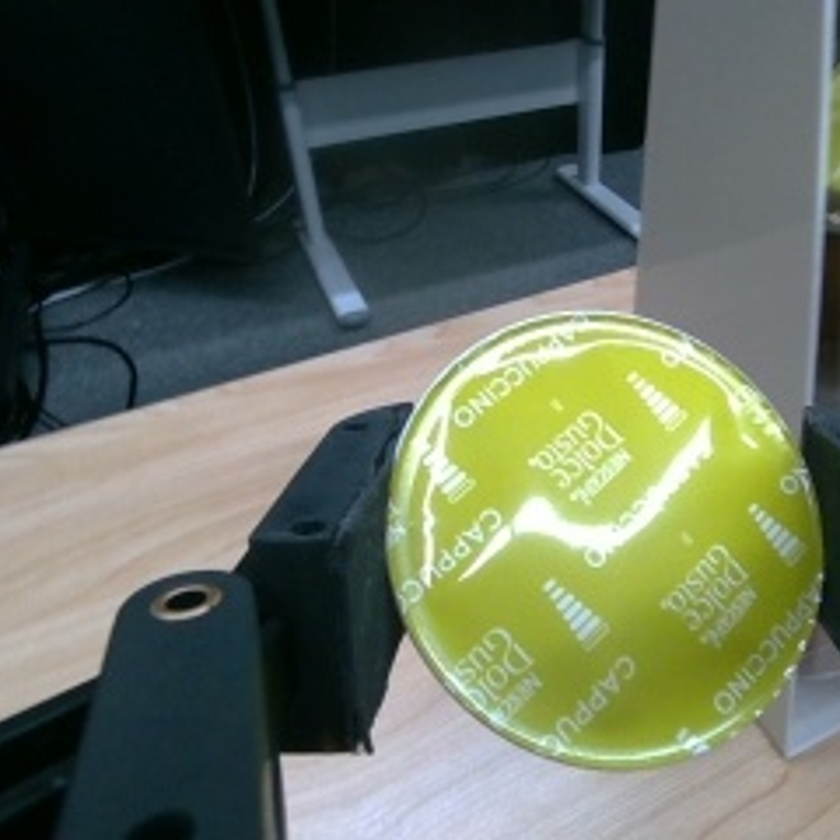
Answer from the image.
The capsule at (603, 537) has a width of forty-six millimetres.
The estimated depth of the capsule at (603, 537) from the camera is seventy-five millimetres.
